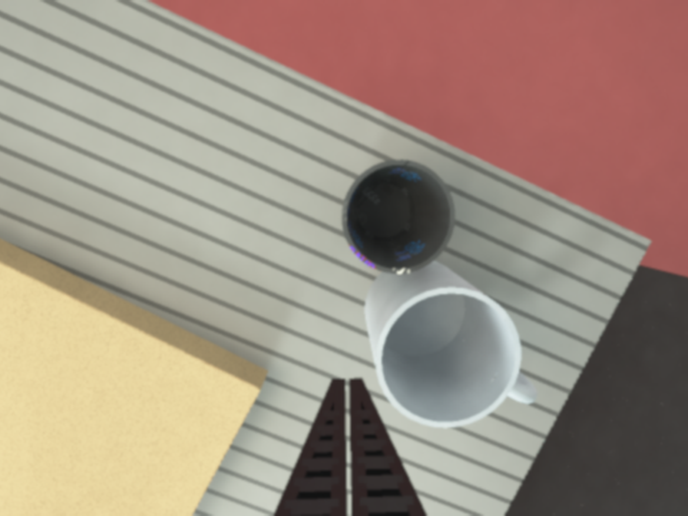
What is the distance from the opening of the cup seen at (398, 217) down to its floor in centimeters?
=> 8.0 centimetres
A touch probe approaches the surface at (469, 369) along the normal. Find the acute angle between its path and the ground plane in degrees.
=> 0 degrees
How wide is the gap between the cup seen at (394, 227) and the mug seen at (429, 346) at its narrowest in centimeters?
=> 0.9 centimetres
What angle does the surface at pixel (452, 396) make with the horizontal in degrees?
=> 90 degrees
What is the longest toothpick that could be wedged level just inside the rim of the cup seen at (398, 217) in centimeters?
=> 5.6 centimetres
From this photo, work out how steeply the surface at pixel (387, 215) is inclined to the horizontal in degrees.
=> 0 degrees
